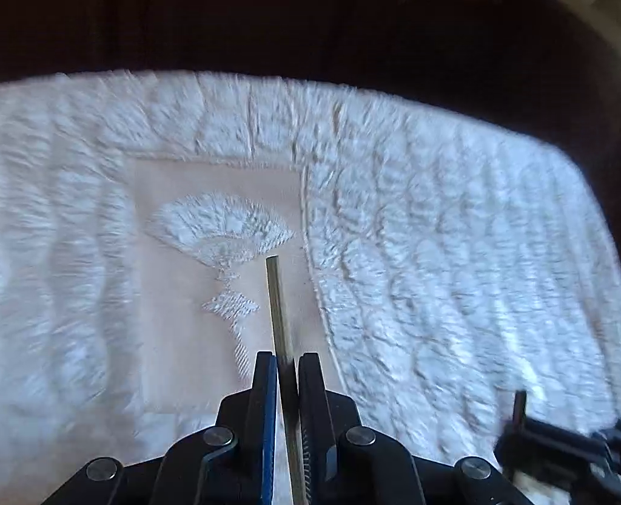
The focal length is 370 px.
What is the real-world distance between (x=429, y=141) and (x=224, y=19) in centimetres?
44.0

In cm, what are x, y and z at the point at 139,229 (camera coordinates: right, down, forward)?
(-8.6, -1.3, 17.6)

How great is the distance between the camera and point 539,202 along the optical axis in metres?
0.308

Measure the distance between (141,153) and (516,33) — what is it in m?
0.887

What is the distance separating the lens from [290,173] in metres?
0.210

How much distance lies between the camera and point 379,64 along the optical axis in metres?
0.680

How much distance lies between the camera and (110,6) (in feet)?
1.328

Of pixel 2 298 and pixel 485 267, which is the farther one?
pixel 485 267

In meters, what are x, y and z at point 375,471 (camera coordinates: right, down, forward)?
(0.013, 0.042, 0.063)

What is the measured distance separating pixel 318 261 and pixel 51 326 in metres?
0.146

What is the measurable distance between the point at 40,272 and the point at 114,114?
3.51 inches

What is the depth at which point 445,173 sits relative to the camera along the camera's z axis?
0.849 ft

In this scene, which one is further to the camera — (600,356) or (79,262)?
(600,356)

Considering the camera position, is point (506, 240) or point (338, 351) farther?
point (506, 240)

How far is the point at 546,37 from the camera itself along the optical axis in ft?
2.025

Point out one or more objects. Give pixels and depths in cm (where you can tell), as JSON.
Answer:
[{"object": "white textured cloth", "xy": [441, 220], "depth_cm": 25.6}, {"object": "thin brass-coloured rod", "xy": [279, 305]}]

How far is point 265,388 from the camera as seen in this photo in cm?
9.6

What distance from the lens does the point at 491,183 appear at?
281 mm
